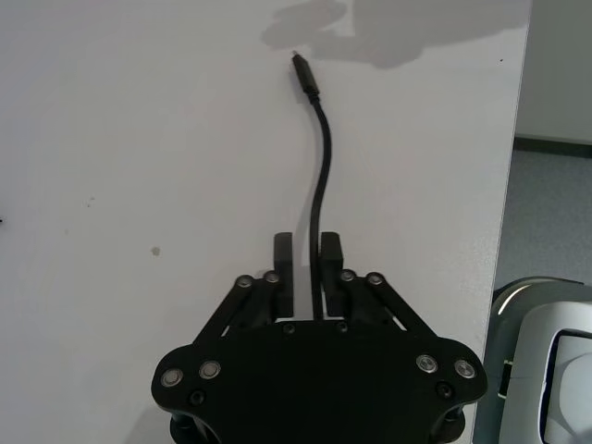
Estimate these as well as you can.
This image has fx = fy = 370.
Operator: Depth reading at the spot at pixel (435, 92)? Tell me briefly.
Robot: Close to 22.1 centimeters.
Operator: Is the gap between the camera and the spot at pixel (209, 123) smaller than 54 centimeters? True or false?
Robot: True.
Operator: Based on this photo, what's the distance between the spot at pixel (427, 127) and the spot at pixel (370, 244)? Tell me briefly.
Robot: 8.0 centimeters or so.
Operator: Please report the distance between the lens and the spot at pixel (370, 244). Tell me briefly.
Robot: Maybe 19.2 centimeters.
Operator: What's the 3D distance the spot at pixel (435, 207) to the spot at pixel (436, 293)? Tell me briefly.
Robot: I get 4.6 centimeters.
